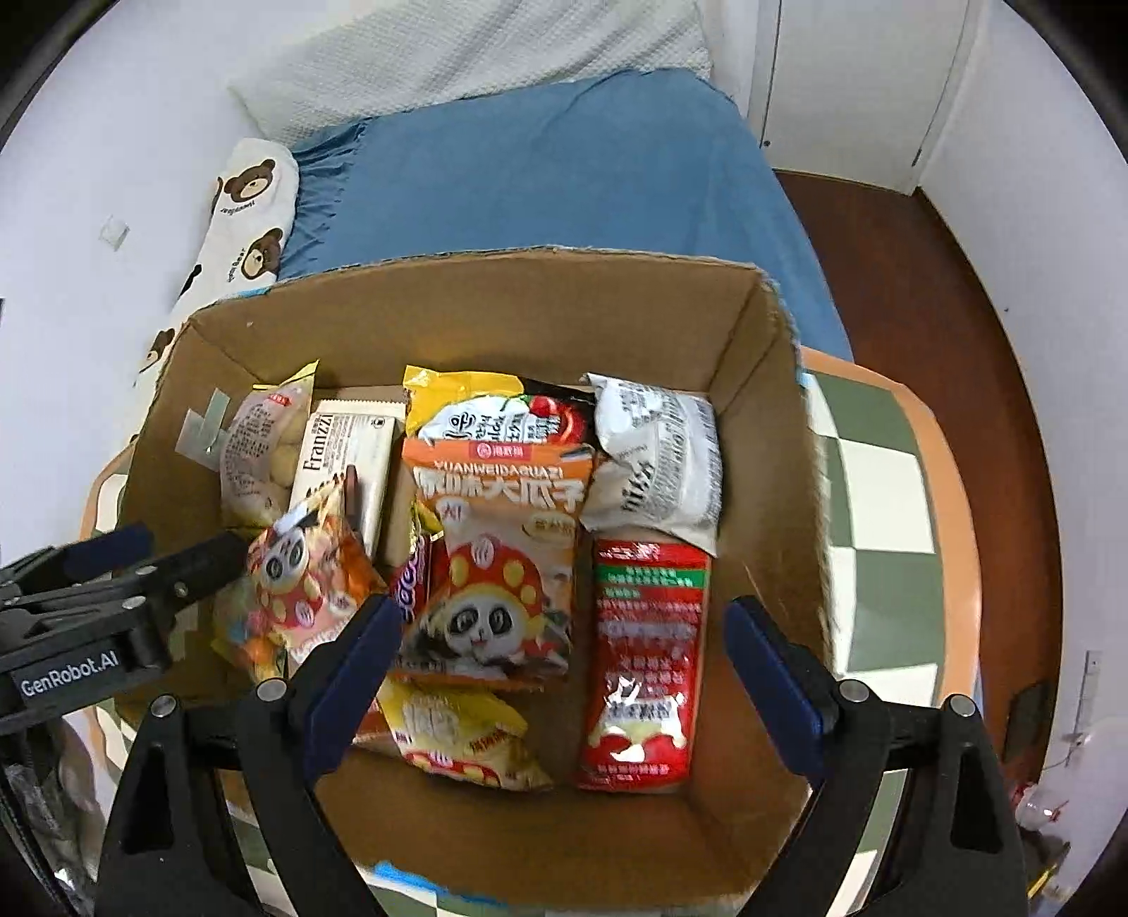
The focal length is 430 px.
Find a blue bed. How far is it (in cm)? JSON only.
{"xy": [565, 183], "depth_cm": 82.1}
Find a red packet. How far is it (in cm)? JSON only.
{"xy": [649, 657], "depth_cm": 21.8}
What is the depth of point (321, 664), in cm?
7.6
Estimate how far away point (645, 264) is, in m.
0.173
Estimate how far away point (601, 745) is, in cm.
20.6
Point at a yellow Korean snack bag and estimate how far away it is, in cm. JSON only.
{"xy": [487, 409], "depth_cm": 24.8}
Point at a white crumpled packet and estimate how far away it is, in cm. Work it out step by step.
Location: (656, 458)
Endpoints: (650, 529), (659, 387)
Span in the image = √((659 − 650)² + (529 − 387)²) = 142 px
Actual span ≈ 7.4 cm
Distance = focal length × actual span ÷ span in the image = 430 × 7.4 ÷ 142 = 22.4 cm
